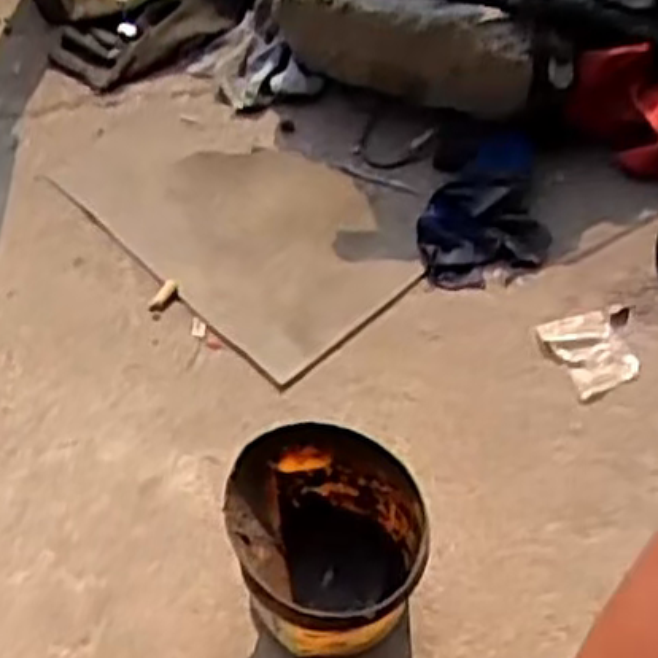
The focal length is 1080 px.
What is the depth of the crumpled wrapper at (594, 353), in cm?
83.0
